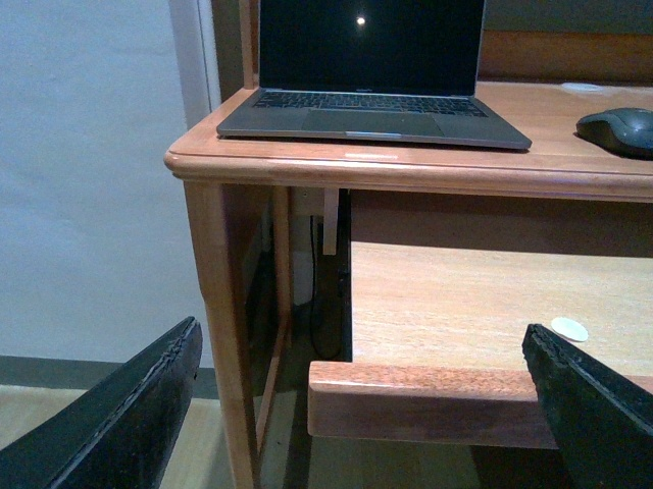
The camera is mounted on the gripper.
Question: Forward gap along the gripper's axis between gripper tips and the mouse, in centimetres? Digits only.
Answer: 30.6

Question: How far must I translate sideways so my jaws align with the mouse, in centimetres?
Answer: 27.0 to the right

